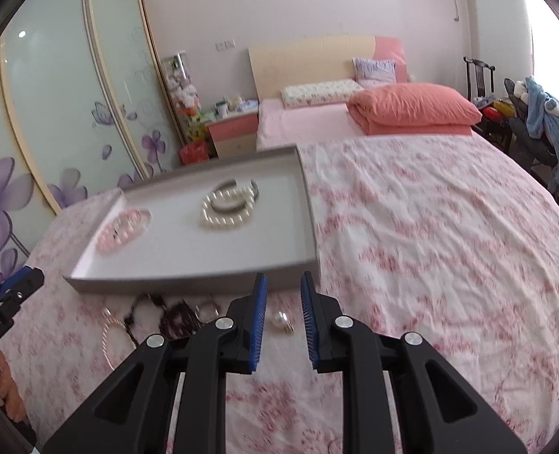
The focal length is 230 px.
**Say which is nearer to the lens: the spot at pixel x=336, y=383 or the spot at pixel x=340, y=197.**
Going with the spot at pixel x=336, y=383.

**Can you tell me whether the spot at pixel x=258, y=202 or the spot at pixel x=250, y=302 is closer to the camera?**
Looks like the spot at pixel x=250, y=302.

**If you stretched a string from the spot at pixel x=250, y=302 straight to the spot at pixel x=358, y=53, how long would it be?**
That's roughly 2.294 metres.

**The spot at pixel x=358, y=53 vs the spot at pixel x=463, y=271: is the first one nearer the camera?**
no

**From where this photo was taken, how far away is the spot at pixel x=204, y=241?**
0.243 metres.

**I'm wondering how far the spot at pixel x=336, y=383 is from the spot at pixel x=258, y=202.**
~0.212 metres

